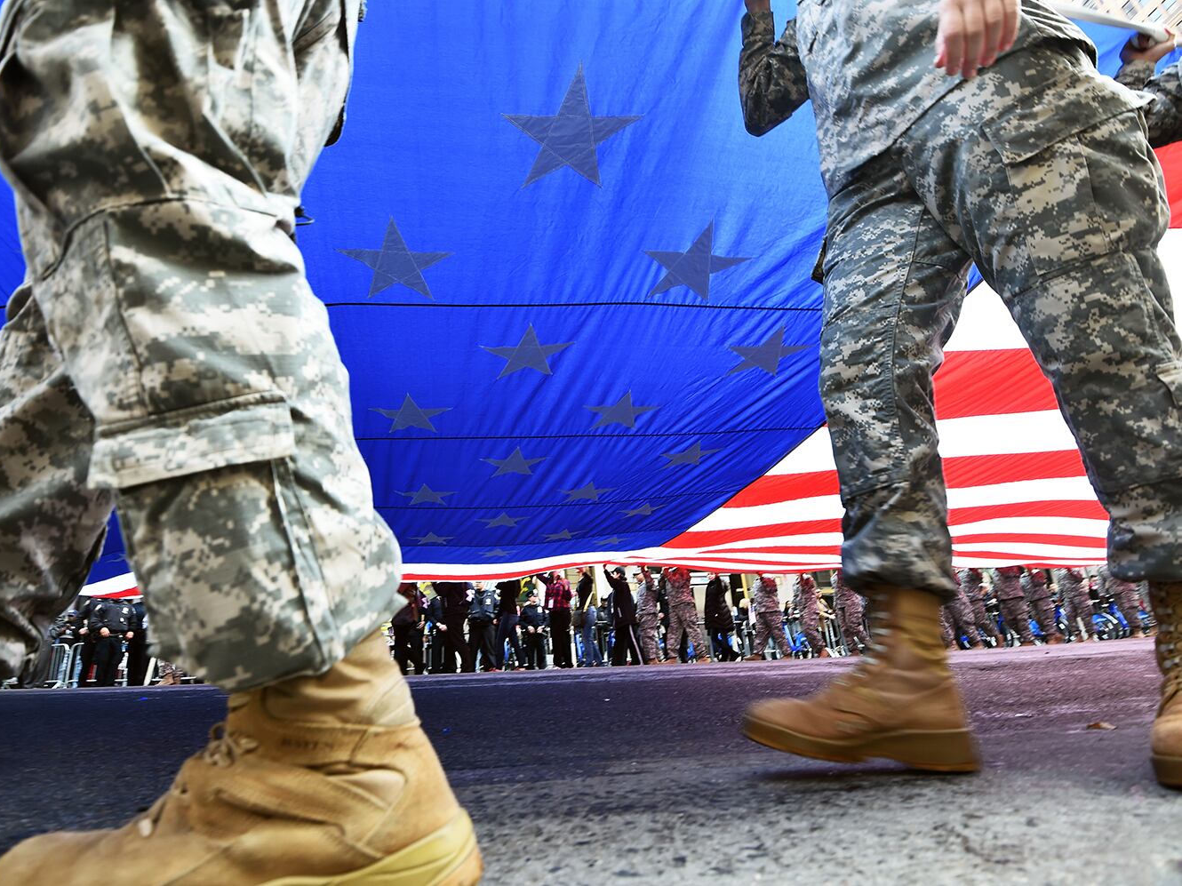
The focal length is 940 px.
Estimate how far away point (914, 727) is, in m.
1.088
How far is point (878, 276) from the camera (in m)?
1.277
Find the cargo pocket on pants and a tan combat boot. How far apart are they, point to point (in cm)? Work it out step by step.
Cargo pocket on pants: pixel (192, 442), depth ≈ 66.5 cm
Tan combat boot: pixel (881, 698), depth ≈ 109.7 cm
Difference across the image ≈ 71.8 cm
Depth difference = 109.7 − 66.5 = 43.2 cm
Straight-line distance = √(difference across the image² + depth difference²) = √(71.8² + 43.2²) = 83.8 cm
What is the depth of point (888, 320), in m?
1.252
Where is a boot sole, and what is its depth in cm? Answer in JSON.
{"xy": [878, 746], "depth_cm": 109.0}
